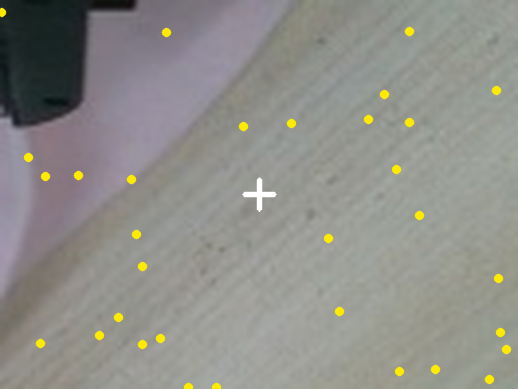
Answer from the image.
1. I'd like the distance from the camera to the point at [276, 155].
Somewhere near 14.3 cm.
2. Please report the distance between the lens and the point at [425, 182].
Around 14.8 cm.
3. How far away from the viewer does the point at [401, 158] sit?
Looks like 14.6 cm.
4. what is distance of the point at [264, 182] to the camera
The point at [264, 182] sits about 14.5 cm away.
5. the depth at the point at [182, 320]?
About 15.3 cm.
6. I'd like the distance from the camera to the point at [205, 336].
Close to 15.5 cm.
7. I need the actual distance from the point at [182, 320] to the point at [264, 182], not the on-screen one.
I get 2.9 cm.
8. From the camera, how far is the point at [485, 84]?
14.3 cm.
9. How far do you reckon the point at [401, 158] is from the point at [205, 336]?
It's about 4.5 cm.
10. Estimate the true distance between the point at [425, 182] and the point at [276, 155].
About 2.4 cm apart.
